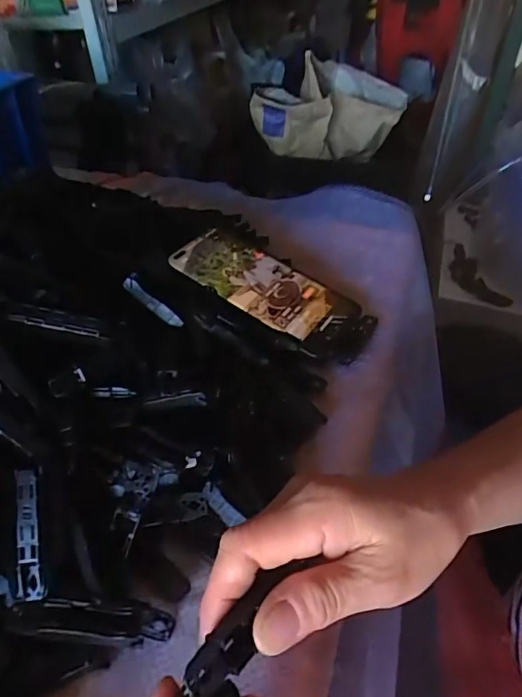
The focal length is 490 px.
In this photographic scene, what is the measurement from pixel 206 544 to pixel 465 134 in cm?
105.0

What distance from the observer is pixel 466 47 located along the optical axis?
95.8 centimetres

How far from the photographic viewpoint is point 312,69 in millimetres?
1210

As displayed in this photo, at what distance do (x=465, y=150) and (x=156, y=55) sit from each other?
2.284 feet

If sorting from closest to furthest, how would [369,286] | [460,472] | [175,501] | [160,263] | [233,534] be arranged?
[233,534] < [460,472] < [175,501] < [160,263] < [369,286]

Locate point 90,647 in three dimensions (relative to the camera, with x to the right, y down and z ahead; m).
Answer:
(-0.083, 0.146, 0.241)

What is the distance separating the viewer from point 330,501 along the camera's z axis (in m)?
0.202

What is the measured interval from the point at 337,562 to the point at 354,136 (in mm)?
1192

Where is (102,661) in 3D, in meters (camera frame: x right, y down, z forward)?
(-0.078, 0.154, 0.244)

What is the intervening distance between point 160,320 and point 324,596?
0.729ft

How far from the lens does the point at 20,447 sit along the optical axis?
0.868 ft

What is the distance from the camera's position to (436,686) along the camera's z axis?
1.022 feet

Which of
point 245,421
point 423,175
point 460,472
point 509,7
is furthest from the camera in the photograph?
point 423,175

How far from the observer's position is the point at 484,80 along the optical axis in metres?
0.955

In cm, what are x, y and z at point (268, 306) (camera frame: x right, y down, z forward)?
(0.6, -3.5, 41.0)

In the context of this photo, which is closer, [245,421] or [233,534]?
[233,534]

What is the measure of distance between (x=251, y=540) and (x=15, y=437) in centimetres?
14.9

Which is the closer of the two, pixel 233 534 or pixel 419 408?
pixel 233 534

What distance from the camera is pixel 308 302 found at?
1.393 ft

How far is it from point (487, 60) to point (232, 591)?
1075mm

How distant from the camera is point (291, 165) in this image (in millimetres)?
1217

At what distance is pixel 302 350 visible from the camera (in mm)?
380

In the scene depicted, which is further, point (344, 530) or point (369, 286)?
point (369, 286)
